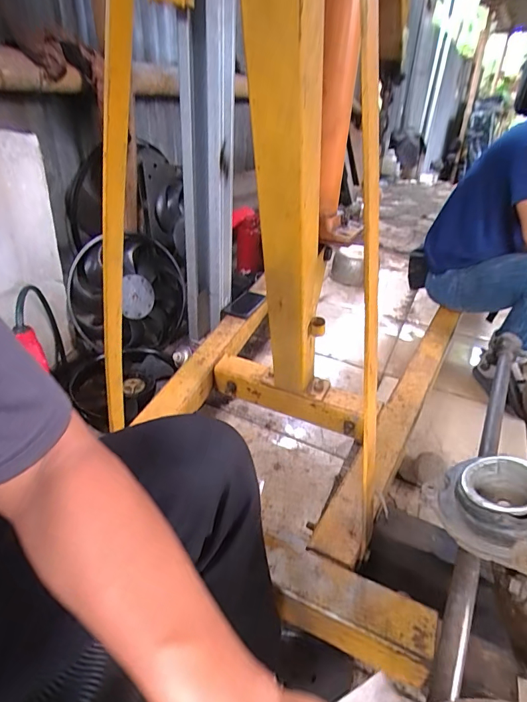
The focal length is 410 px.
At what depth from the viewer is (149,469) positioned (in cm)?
34.9

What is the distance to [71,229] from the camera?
3.436 ft

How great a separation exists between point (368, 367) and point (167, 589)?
1.047 feet

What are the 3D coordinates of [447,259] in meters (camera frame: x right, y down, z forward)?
(0.512, -0.254, 1.137)

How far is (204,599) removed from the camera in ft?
0.83

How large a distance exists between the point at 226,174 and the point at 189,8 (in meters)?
0.30

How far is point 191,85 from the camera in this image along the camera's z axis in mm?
882

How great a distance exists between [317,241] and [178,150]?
0.70 metres

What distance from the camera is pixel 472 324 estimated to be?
140.3 centimetres

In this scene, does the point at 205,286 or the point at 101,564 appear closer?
the point at 101,564

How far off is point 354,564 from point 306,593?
0.09 meters

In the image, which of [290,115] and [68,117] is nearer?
[290,115]

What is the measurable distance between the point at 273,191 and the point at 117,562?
1.587ft

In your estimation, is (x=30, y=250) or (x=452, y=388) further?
(x=452, y=388)

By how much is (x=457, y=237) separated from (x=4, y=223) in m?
1.07

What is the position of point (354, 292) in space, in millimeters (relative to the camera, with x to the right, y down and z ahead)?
(361, -234, 1626)

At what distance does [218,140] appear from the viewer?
90.2 cm

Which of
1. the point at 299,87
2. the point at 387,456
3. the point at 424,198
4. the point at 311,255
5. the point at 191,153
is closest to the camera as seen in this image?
the point at 299,87

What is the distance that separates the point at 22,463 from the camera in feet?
0.86

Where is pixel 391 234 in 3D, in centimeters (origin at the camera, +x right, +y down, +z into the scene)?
(64.1, -58.4, 204.6)

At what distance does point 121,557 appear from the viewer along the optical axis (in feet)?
0.82

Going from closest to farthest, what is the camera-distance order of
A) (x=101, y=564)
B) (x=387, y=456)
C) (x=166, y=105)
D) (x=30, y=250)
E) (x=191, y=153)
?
(x=101, y=564)
(x=387, y=456)
(x=30, y=250)
(x=191, y=153)
(x=166, y=105)

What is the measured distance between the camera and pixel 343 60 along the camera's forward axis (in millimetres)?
552
